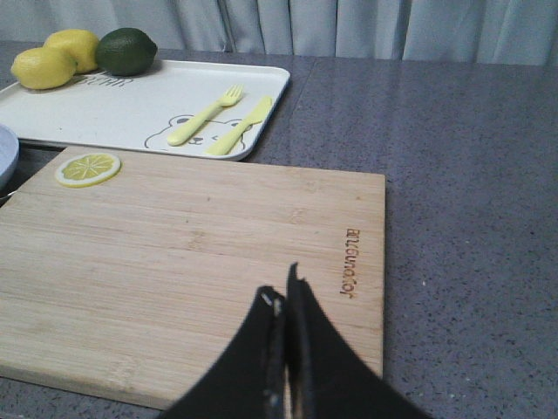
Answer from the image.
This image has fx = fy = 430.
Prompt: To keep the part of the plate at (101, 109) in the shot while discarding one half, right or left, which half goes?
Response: right

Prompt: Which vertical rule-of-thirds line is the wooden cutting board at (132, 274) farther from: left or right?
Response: right

